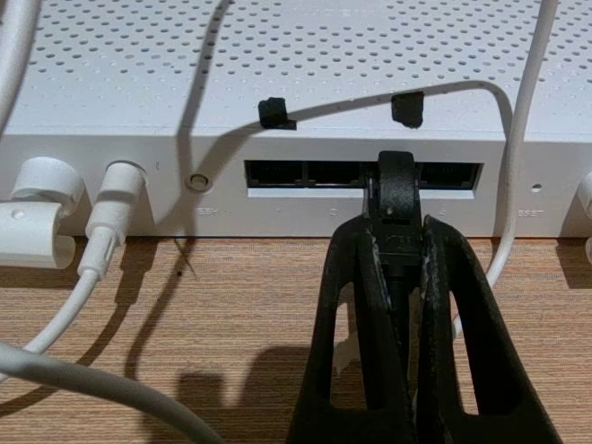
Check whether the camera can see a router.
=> Yes.
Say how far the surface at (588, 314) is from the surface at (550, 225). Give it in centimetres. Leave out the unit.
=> 2.7
